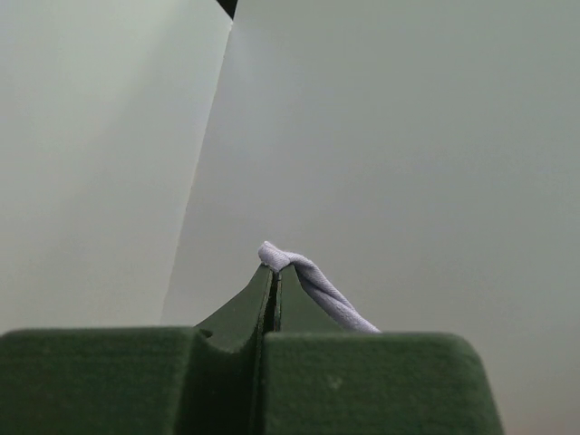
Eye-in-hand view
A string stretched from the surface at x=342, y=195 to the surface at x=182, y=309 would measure 19.4 inches.
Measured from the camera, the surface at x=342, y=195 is 26.6 inches away.
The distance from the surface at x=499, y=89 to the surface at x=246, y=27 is 20.9 inches.
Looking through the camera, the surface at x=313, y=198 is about 27.6 inches away.
